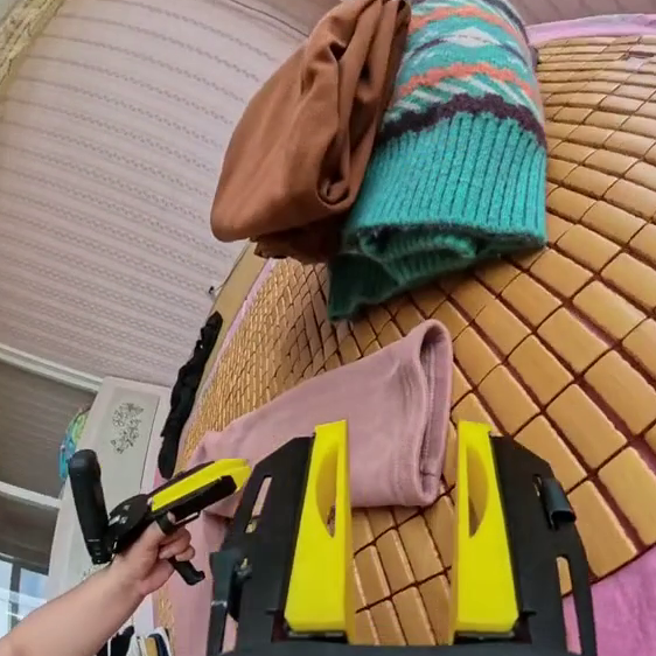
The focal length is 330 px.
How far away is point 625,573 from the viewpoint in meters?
0.06

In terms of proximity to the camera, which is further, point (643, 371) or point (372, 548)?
point (372, 548)

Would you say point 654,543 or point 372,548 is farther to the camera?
point 372,548

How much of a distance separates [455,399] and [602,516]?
0.355 feet

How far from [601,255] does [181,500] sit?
1.238ft

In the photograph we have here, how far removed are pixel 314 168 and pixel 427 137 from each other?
91 mm

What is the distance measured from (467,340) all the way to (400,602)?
17.2cm

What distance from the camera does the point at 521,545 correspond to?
5.3 centimetres

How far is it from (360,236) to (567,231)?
0.480 feet

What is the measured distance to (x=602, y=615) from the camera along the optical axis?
0.06m

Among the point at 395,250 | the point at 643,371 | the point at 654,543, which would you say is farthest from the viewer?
the point at 395,250

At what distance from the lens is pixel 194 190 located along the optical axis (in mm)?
1707

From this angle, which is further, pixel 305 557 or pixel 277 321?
pixel 277 321

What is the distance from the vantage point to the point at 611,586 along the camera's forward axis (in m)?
0.06

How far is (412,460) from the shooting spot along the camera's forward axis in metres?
0.17

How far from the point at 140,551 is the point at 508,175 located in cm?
44.6

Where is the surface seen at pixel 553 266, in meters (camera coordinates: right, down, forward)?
(0.128, -0.044, 0.163)

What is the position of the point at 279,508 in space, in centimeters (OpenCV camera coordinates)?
(-1.5, 4.7, 7.8)

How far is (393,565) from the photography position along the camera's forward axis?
0.16 meters

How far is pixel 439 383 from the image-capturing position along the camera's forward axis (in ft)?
0.62

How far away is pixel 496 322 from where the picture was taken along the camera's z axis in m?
0.18

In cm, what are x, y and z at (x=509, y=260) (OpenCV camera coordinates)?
(11.5, -5.0, 19.4)

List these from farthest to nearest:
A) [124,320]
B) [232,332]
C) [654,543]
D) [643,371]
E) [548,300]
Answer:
[124,320] > [232,332] > [548,300] > [643,371] > [654,543]
